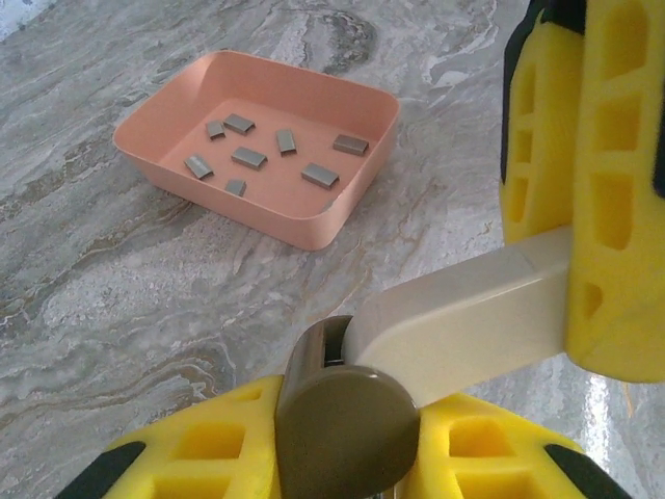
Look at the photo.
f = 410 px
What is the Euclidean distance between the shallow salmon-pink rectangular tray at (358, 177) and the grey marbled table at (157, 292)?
0.151 m
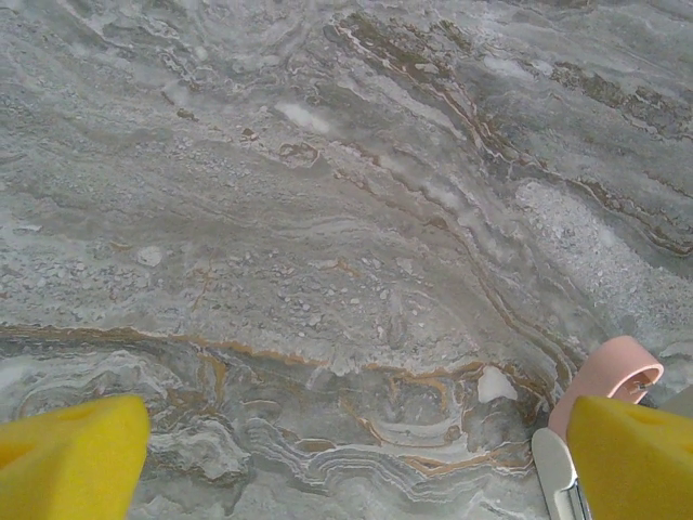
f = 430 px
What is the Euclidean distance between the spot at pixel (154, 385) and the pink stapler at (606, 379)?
0.183 m
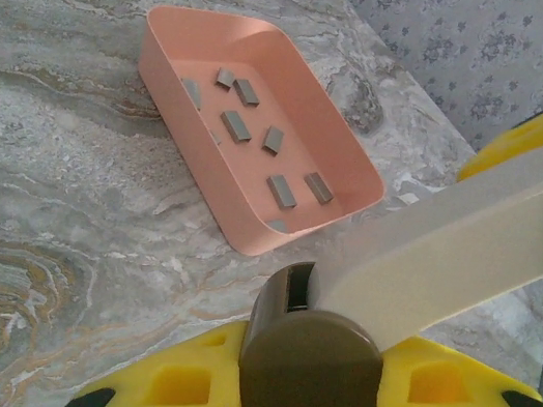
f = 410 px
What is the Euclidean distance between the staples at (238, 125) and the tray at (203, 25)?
0.079 m
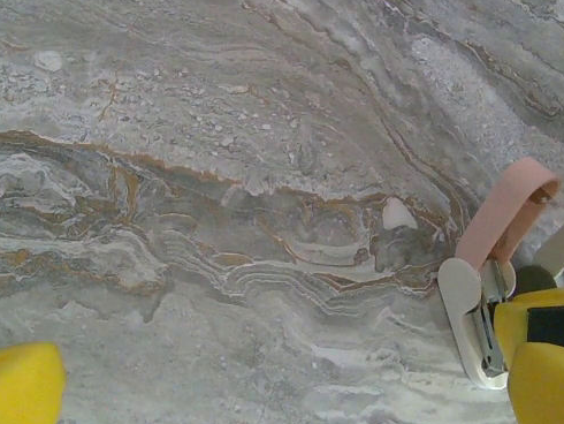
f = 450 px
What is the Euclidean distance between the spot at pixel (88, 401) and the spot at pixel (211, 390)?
0.044 m
